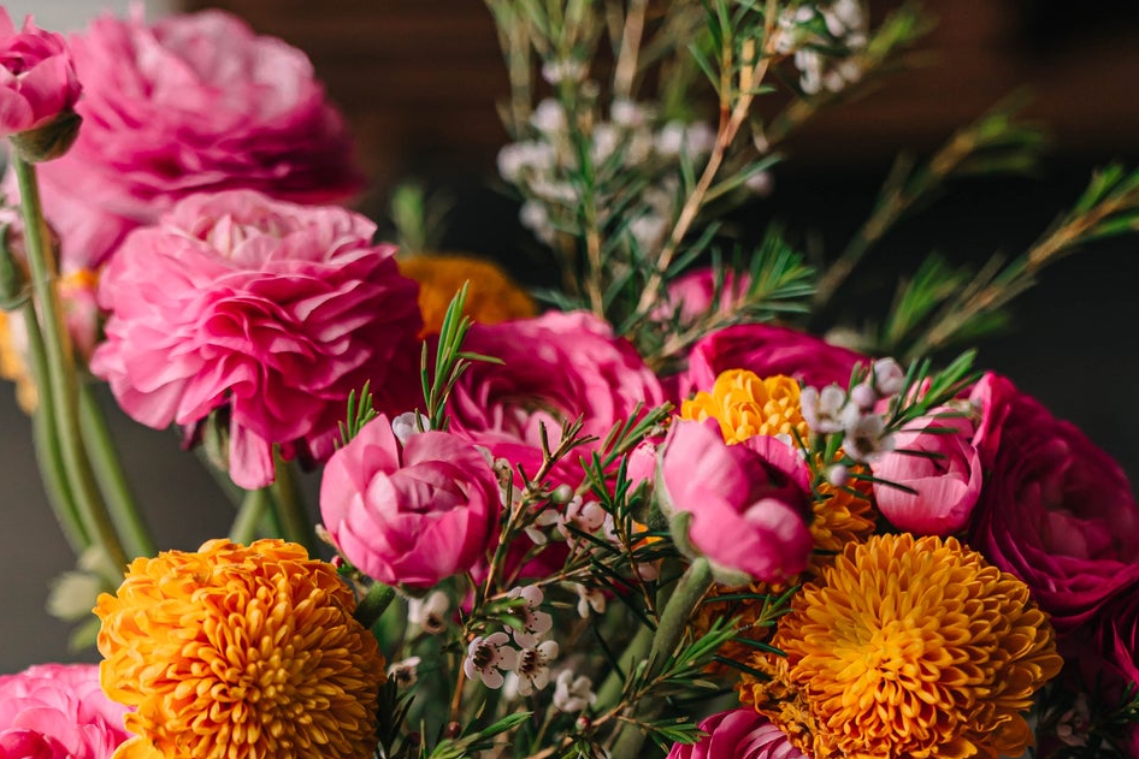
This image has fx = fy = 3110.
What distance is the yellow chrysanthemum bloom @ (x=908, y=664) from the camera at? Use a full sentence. From the lens, the yellow chrysanthemum bloom @ (x=908, y=664) is about 51.9 cm away.
